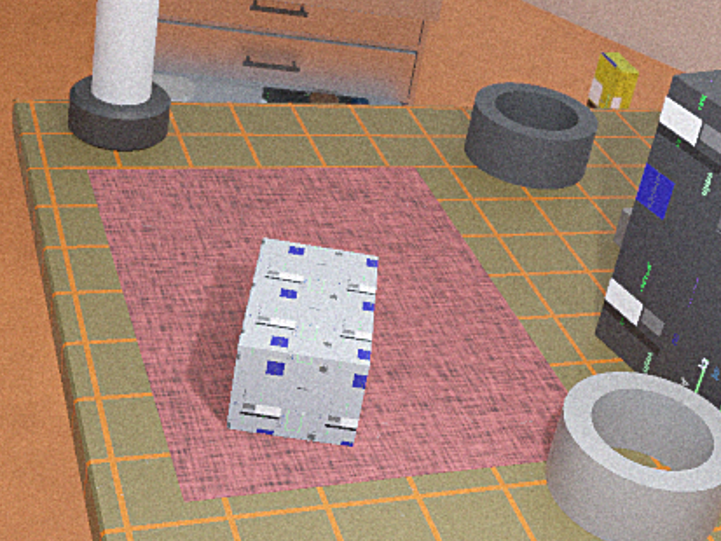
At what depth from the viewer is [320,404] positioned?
0.786m

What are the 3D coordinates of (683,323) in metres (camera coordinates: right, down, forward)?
(0.215, 0.036, 0.867)

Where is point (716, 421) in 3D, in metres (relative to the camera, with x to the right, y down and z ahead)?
(0.219, 0.093, 0.801)

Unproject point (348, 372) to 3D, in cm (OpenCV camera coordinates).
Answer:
(-0.7, 5.9, 77.3)

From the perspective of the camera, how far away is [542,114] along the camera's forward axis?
118.7cm

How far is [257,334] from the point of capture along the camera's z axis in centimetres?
77.7

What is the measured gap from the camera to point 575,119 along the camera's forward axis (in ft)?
3.798

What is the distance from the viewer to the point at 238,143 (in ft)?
3.630

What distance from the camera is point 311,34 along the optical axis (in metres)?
2.568

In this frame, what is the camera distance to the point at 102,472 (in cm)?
75.4

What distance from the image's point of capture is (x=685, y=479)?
749mm

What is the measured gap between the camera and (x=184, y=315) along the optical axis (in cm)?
89.1
